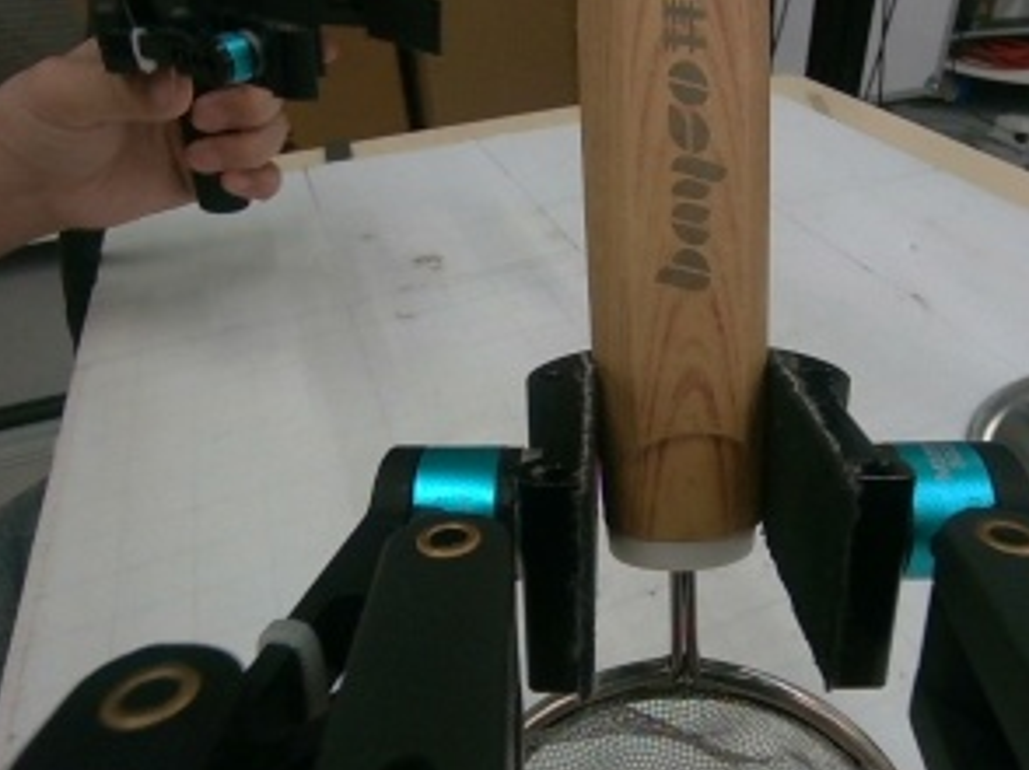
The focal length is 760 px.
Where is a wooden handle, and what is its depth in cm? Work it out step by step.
Pixel: (670, 19)
Opposite edges: (589, 269), (764, 269)
Span in pixels = 764 - 589 = 175 px
Actual span: about 2.2 cm
Depth = focal length * actual span / span in pixels = 760 * 2.2 / 175 = 9.6 cm
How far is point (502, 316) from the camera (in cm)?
36.8
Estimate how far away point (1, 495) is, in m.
1.328
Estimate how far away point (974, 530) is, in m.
0.069
